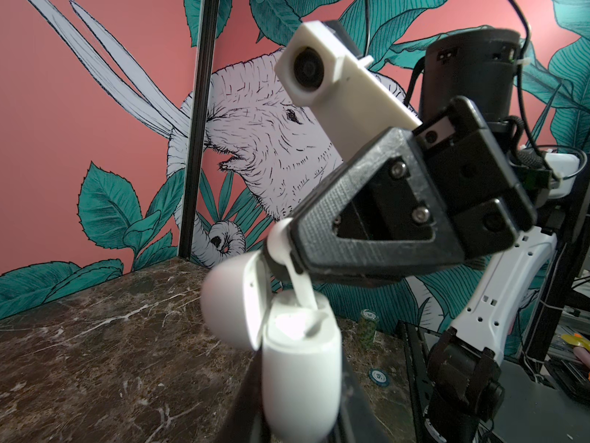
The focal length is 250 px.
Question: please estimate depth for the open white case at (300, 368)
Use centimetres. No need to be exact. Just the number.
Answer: 6

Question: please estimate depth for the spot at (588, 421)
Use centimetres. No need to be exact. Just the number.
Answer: 47

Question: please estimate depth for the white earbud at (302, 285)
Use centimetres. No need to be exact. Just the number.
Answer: 8

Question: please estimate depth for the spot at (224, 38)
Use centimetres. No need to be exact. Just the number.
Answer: 77

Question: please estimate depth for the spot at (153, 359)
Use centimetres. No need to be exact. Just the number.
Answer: 43

